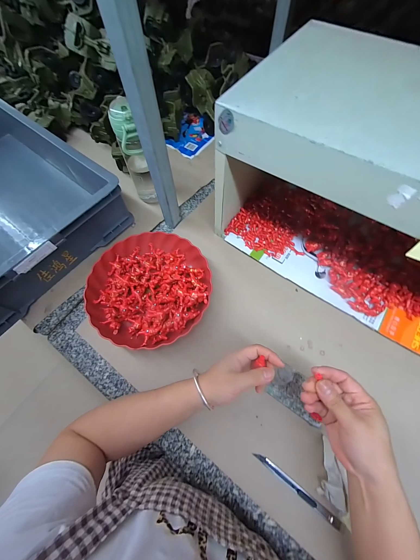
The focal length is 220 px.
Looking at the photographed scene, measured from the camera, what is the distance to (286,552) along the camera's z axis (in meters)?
0.310

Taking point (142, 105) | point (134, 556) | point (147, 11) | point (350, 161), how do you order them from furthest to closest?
point (147, 11)
point (142, 105)
point (350, 161)
point (134, 556)

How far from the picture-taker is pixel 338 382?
0.285 meters

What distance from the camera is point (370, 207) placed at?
264 mm

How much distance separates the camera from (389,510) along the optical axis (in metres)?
0.229

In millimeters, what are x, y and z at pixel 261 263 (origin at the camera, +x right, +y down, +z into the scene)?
(115, -36, 488)

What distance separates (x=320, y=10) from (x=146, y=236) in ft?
5.857

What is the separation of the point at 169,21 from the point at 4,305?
0.859m

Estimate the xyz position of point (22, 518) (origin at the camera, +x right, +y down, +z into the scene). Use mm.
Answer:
(-168, 213, 194)

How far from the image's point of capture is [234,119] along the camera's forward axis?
28.4 centimetres

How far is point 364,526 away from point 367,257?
0.437m

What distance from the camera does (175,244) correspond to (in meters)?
0.493

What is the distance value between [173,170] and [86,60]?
421 mm

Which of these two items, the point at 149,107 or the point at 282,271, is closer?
the point at 149,107

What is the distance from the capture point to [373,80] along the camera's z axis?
0.307 m

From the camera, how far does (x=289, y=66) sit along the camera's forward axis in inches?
12.23

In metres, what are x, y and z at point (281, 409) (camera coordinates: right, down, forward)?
(0.126, 0.227, 0.381)

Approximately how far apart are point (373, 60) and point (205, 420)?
62.3cm

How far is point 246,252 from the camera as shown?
500 mm

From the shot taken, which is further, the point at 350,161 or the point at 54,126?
the point at 54,126

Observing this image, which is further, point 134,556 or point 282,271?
point 282,271

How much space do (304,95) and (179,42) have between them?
0.635 m

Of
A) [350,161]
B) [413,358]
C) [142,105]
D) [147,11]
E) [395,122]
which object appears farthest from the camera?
[147,11]
